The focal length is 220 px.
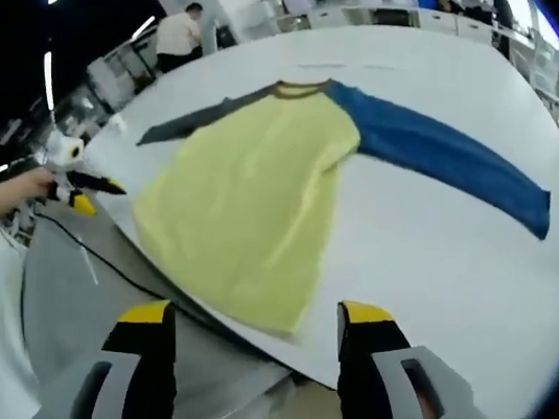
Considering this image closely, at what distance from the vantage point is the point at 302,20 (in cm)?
228.3

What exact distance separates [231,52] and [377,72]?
37.78 inches

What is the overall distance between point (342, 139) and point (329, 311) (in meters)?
0.21

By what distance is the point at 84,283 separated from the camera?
28.2cm

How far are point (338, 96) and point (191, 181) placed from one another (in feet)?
0.97

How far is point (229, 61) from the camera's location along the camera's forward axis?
84.6 cm

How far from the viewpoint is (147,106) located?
2.955 ft

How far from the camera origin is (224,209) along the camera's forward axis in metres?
0.28

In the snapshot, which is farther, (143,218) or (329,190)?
(143,218)

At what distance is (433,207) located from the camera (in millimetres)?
193

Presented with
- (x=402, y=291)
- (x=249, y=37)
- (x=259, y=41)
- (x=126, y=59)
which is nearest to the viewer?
(x=402, y=291)

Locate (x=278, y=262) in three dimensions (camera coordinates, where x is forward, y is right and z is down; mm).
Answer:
(211, -1, 52)

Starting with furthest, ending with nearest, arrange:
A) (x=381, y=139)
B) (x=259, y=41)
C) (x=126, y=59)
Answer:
(x=126, y=59) → (x=259, y=41) → (x=381, y=139)

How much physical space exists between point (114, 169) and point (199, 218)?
485 mm

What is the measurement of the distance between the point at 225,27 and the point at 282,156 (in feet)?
9.73

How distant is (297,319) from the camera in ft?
0.57

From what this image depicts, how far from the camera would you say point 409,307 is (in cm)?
15.1

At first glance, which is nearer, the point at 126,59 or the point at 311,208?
the point at 311,208

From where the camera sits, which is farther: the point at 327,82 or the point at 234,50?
the point at 234,50

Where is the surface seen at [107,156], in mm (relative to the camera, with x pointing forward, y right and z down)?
(671, -681, -216)

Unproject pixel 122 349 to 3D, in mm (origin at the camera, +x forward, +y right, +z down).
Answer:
(55, -57, 54)

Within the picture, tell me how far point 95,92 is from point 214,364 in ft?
21.85

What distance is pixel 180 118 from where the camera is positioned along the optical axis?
0.55 metres
